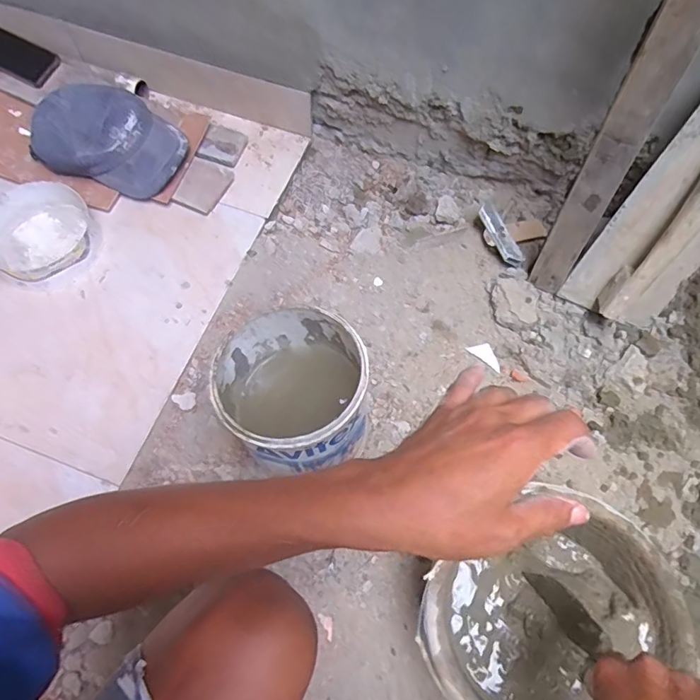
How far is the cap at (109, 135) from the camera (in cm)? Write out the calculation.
Edge pixels: (34, 109), (184, 161)
Real span ≈ 27.1 cm
Span in pixels = √((184 − 34)² + (161 − 109)²) = 159 px
Focal length ≈ 500 px
Distance from the camera = focal length × real span ÷ span in pixels = 500 × 27.1 ÷ 159 = 85.2 cm
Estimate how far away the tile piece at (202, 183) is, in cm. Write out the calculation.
Edge pixels: (215, 163), (191, 210)
Real span ≈ 9.3 cm
Span in pixels = √((215 − 191)² + (210 − 163)²) = 53 px
Distance from the camera = focal length × real span ÷ span in pixels = 500 × 9.3 ÷ 53 = 87.7 cm
